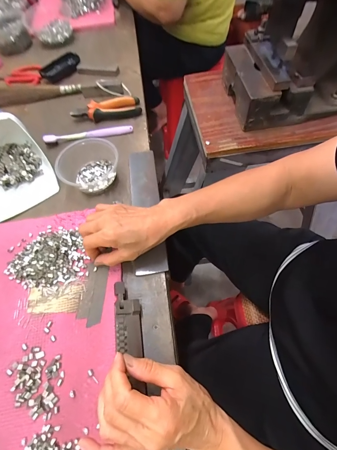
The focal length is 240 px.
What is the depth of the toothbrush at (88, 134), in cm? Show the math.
Opposite edges: (43, 140), (132, 128)
Real size across the line of sight ≈ 19.0 cm
Apparent size = √((132 − 43)² + (140 − 128)²) = 90 px
Distance from the camera = focal length × real size / apparent size = 240 × 19.0 / 90 = 50.7 cm
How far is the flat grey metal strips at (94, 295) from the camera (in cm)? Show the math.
Opposite edges: (98, 266), (87, 327)
Real size across the line of sight ≈ 8.8 cm
Apparent size = √((98 − 87)² + (327 − 266)²) = 62 px
Distance from the camera = focal length × real size / apparent size = 240 × 8.8 / 62 = 34.1 cm
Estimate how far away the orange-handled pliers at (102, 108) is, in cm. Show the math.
Opposite edges: (70, 114), (139, 105)
Real size across the line of sight ≈ 15.7 cm
Apparent size = √((139 − 70)² + (114 − 105)²) = 70 px
Distance from the camera = focal length × real size / apparent size = 240 × 15.7 / 70 = 53.8 cm
